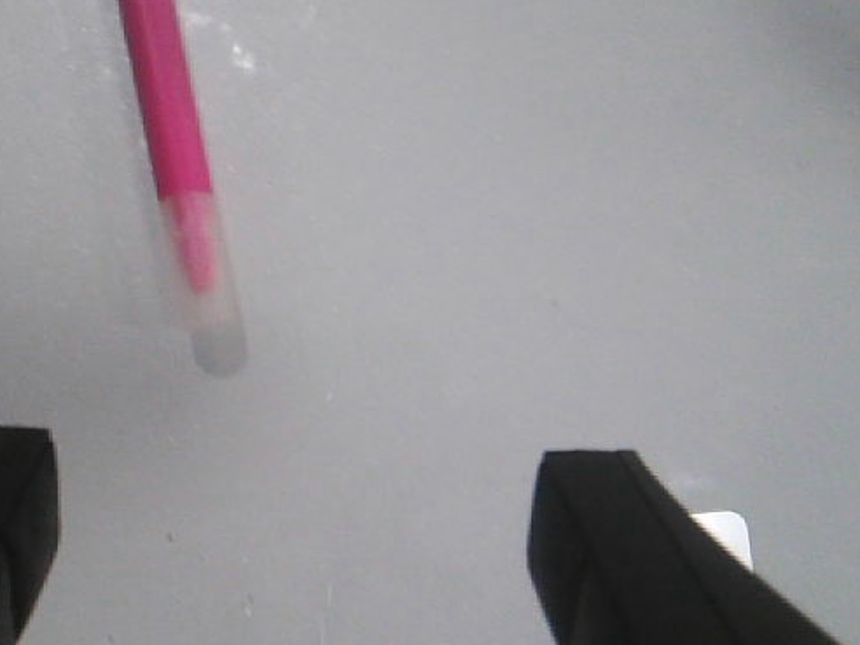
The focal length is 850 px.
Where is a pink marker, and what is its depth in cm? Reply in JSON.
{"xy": [159, 65], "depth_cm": 22.9}
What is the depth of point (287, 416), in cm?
23.4
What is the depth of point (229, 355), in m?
0.23
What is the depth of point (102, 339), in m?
0.23
